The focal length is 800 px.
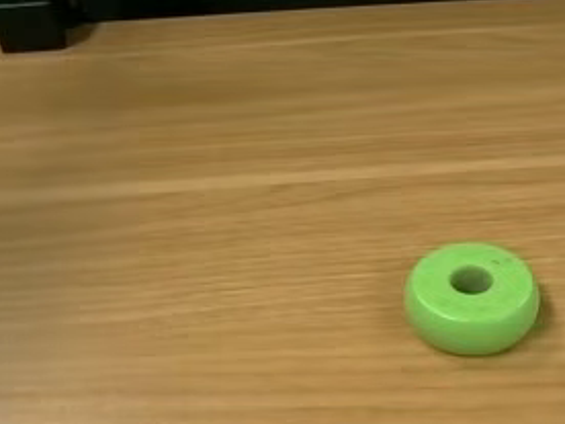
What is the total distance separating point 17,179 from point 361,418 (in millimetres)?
254

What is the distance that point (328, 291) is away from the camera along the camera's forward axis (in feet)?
1.12

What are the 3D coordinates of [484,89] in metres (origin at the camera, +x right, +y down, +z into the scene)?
(0.124, -0.075, 0.477)

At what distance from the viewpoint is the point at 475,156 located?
41.7 cm

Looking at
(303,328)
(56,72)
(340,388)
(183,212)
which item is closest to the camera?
(340,388)

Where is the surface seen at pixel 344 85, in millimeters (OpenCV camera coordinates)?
(40, -80, 501)

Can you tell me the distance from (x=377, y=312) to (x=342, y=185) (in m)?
0.10

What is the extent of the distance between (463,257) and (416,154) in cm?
11.7

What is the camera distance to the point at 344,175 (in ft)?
1.37

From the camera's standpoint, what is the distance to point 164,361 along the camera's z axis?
321 mm

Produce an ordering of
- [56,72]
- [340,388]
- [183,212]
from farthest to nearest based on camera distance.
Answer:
[56,72] → [183,212] → [340,388]

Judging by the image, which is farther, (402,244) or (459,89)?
(459,89)

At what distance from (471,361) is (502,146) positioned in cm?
16.2

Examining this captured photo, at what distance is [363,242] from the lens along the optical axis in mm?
368

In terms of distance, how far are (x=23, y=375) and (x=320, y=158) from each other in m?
0.19

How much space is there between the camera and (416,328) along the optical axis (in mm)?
318

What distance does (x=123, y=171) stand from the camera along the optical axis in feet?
1.46

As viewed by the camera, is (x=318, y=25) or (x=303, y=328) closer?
(x=303, y=328)

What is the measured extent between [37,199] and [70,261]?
63 mm

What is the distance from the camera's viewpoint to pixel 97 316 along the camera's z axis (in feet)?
1.14

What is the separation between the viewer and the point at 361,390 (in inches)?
11.63

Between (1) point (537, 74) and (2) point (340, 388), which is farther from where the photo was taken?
(1) point (537, 74)

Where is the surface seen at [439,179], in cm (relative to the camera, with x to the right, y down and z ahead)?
(8.1, -1.7, 40.4)
